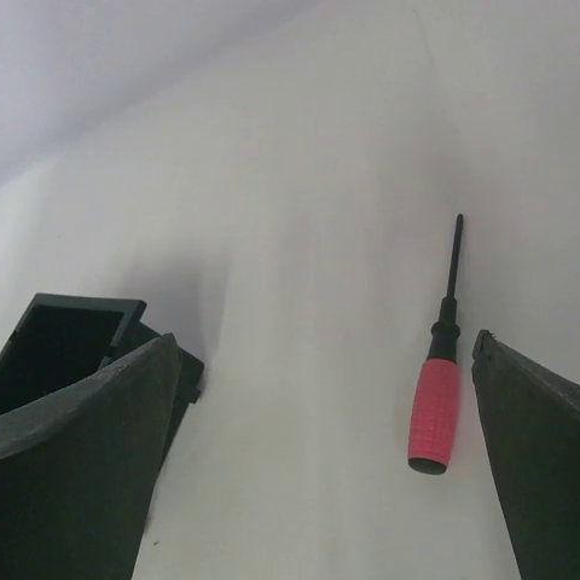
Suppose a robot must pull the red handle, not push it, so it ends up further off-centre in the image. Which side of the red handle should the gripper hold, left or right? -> Right.
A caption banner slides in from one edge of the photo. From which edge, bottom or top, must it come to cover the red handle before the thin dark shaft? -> Bottom.
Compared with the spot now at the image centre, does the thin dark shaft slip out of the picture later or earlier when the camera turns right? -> Later.
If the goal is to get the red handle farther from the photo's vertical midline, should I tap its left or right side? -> Left.
